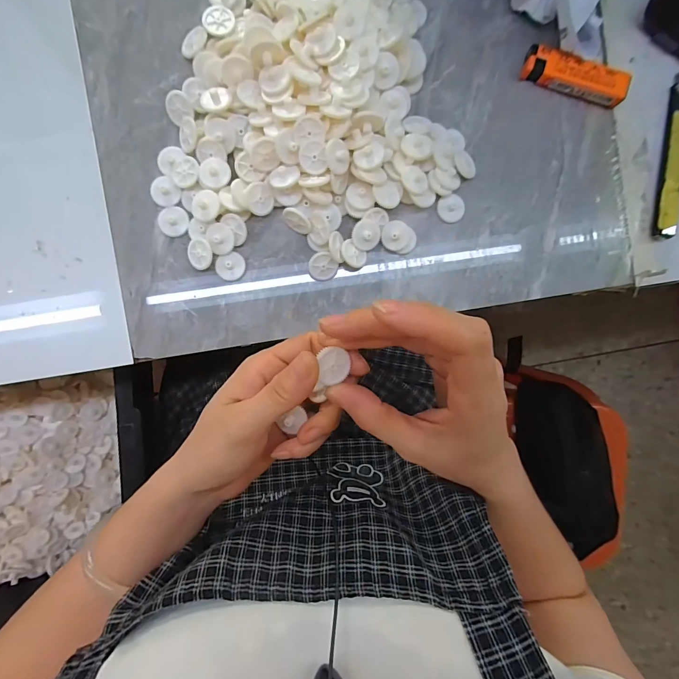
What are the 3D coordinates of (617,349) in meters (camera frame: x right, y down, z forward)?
(0.887, 0.033, 1.137)

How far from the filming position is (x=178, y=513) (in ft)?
0.72

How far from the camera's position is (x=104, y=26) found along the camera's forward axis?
0.26m

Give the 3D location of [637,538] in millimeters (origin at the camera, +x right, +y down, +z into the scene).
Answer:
(955, 638, 1141)

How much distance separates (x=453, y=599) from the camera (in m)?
0.19

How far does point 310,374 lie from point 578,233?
256 mm

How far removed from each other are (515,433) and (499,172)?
0.43 m

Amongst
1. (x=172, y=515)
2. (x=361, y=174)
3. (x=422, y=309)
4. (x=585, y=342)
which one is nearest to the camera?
(x=422, y=309)

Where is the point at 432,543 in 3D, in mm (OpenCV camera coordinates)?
(60, 132, 231)

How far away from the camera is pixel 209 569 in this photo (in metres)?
0.20

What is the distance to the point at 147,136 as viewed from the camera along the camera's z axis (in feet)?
0.85

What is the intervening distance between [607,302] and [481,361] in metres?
1.20

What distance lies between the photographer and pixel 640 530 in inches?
44.57

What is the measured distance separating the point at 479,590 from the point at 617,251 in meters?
0.27

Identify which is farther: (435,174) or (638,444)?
(638,444)

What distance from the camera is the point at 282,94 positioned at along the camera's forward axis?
23.7 centimetres

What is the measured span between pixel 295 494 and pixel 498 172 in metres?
0.29

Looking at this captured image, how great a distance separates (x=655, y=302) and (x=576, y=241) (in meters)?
1.18

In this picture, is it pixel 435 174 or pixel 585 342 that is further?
pixel 585 342

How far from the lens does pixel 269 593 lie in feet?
0.64

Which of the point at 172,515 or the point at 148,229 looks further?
the point at 148,229

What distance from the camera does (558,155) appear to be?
11.21 inches

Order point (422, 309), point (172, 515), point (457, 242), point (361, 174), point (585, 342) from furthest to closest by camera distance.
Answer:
1. point (585, 342)
2. point (457, 242)
3. point (361, 174)
4. point (172, 515)
5. point (422, 309)
